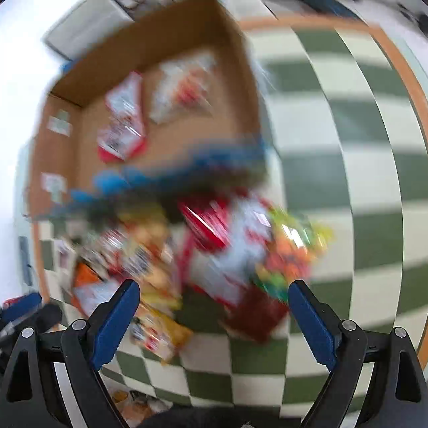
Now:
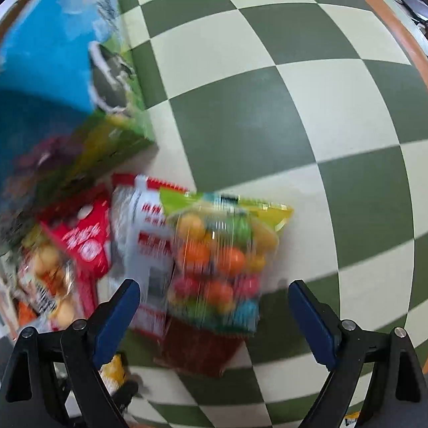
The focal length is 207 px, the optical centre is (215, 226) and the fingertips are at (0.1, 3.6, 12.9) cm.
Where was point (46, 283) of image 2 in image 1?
[148, 251]
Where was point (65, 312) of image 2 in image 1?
[159, 276]
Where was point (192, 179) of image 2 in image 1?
[284, 202]
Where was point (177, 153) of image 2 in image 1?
[277, 185]
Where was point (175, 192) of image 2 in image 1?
[274, 207]
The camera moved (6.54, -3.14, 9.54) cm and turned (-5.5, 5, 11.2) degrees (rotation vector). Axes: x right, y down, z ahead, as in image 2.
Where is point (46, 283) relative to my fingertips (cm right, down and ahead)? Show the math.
Same point in image 1: (148, 251)
Lens distortion: too large to triangulate
Depth by eye ≈ 14.9 cm
Right of the camera ≈ -17.0 cm
Down from the camera ≈ 5.8 cm
From the fingertips = (right, down, depth) - fingertips = (-17.0, 5.8, 14.9) - (0.1, 3.6, 12.9) = (-17.1, 2.2, 2.0) cm
Would the fingertips close on that exact spot? no
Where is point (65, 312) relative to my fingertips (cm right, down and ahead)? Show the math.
Same point in image 1: (159, 276)
Lens distortion: too large to triangulate
Depth by eye ≈ 15.1 cm
Right of the camera ≈ -14.9 cm
Down from the camera ≈ 8.5 cm
From the fingertips = (right, down, depth) - fingertips = (-14.9, 8.5, 15.1) - (0.1, 3.6, 12.9) = (-15.0, 4.9, 2.2) cm
Would the fingertips close on that exact spot? no
